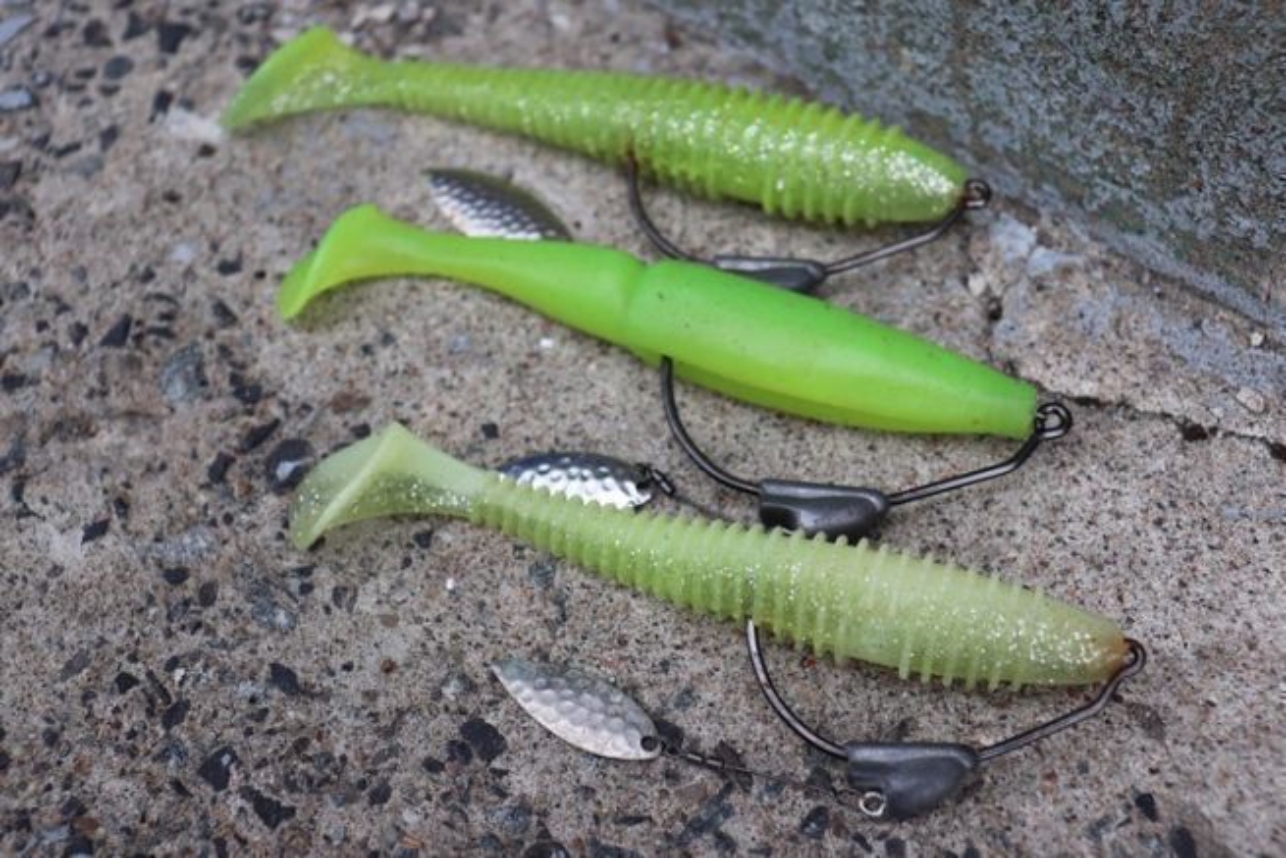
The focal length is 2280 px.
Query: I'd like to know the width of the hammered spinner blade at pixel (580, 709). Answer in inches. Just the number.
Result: 0.4
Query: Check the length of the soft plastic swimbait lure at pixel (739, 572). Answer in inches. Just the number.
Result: 4.6
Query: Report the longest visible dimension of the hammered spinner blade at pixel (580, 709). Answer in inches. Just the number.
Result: 1.1
